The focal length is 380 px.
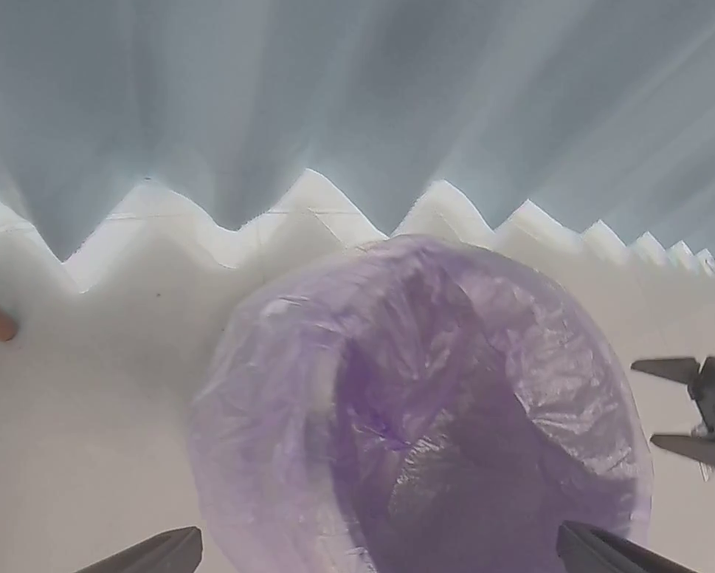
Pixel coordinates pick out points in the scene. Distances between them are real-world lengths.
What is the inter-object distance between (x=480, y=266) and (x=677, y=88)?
485 millimetres

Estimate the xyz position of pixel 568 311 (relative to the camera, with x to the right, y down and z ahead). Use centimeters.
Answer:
(13.2, 1.3, 22.0)

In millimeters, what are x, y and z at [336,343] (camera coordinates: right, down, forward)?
(-9, 24, 163)

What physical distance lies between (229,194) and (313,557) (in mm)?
339

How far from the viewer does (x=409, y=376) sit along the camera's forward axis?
7.68 inches

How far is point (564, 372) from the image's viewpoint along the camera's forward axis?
0.730 feet

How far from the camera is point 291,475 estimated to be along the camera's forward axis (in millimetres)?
139

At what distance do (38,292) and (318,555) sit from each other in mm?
416

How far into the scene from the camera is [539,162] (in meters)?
0.486

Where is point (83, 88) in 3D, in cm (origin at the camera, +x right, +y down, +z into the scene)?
(-22.7, -17.2, 26.7)

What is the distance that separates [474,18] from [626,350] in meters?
0.612

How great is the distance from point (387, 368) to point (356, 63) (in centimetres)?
32.2

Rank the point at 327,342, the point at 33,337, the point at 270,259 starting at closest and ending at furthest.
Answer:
1. the point at 327,342
2. the point at 33,337
3. the point at 270,259

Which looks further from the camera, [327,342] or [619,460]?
[619,460]

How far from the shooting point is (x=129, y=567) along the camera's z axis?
0.190ft

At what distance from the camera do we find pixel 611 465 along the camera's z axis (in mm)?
198

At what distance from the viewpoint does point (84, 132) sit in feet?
0.970

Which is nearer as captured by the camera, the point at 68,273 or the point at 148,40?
the point at 148,40

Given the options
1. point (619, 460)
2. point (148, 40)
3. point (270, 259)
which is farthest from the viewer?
point (270, 259)

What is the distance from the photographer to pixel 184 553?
7.5 cm

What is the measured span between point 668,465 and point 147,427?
802 mm

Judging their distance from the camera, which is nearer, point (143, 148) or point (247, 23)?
point (247, 23)

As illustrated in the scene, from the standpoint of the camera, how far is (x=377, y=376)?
0.180 metres
